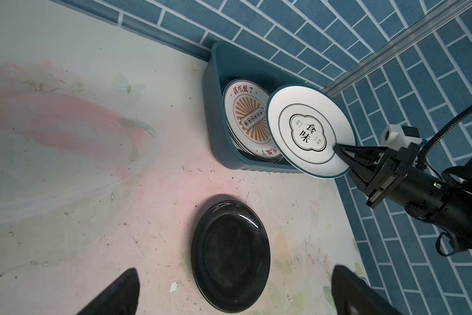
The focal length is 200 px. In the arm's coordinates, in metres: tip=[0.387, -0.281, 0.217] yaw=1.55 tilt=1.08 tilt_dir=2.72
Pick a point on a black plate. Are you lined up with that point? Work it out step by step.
Black plate: pixel (229, 243)
Spot straight below the gripper: (131, 274)
Error right in the picture ~ 0.137 m
Error up in the picture ~ 0.041 m
Picture right, in the arm's axes = (cos(yaw), sin(yaw)) = (cos(1.55), sin(1.55)) = (0.021, 1.000)
Picture up, in the arm's axes = (-sin(yaw), cos(yaw)) = (-1.000, 0.021)
Move = error right * picture right + error up * picture up = 0.137 * (0.021, 1.000) + 0.041 * (-1.000, 0.021) = (-0.038, 0.138) m
New position = tip + move = (0.387, -0.281) + (-0.038, 0.138) = (0.349, -0.143) m
Length of the move = sqrt((-0.038)**2 + 0.138**2) = 0.143 m
Lined up (within 0.02 m)? 0.143 >= 0.02, so no
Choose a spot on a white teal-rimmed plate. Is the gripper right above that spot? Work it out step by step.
White teal-rimmed plate: pixel (309, 124)
Spot straight below the gripper: (131, 274)
Error right in the picture ~ 0.222 m
Error up in the picture ~ 0.223 m
Picture right, in the arm's axes = (cos(yaw), sin(yaw)) = (cos(1.55), sin(1.55)) = (0.021, 1.000)
Picture up, in the arm's axes = (-sin(yaw), cos(yaw)) = (-1.000, 0.021)
Move = error right * picture right + error up * picture up = 0.222 * (0.021, 1.000) + 0.223 * (-1.000, 0.021) = (-0.218, 0.227) m
New position = tip + move = (0.387, -0.281) + (-0.218, 0.227) = (0.169, -0.054) m
Length of the move = sqrt((-0.218)**2 + 0.227**2) = 0.315 m
Lined up (within 0.02 m)? 0.315 >= 0.02, so no
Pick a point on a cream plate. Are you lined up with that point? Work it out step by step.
Cream plate: pixel (245, 96)
Spot straight below the gripper: (131, 274)
Error right in the picture ~ 0.149 m
Error up in the picture ~ 0.318 m
Picture right, in the arm's axes = (cos(yaw), sin(yaw)) = (cos(1.55), sin(1.55)) = (0.021, 1.000)
Picture up, in the arm's axes = (-sin(yaw), cos(yaw)) = (-1.000, 0.021)
Move = error right * picture right + error up * picture up = 0.149 * (0.021, 1.000) + 0.318 * (-1.000, 0.021) = (-0.315, 0.156) m
New position = tip + move = (0.387, -0.281) + (-0.315, 0.156) = (0.072, -0.125) m
Length of the move = sqrt((-0.315)**2 + 0.156**2) = 0.352 m
Lined up (within 0.02 m)? 0.352 >= 0.02, so no
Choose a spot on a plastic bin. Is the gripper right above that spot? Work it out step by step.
Plastic bin: pixel (233, 63)
Spot straight below the gripper: (131, 274)
Error right in the picture ~ 0.111 m
Error up in the picture ~ 0.381 m
Picture right, in the arm's axes = (cos(yaw), sin(yaw)) = (cos(1.55), sin(1.55)) = (0.021, 1.000)
Picture up, in the arm's axes = (-sin(yaw), cos(yaw)) = (-1.000, 0.021)
Move = error right * picture right + error up * picture up = 0.111 * (0.021, 1.000) + 0.381 * (-1.000, 0.021) = (-0.379, 0.119) m
New position = tip + move = (0.387, -0.281) + (-0.379, 0.119) = (0.008, -0.162) m
Length of the move = sqrt((-0.379)**2 + 0.119**2) = 0.397 m
Lined up (within 0.02 m)? 0.397 >= 0.02, so no
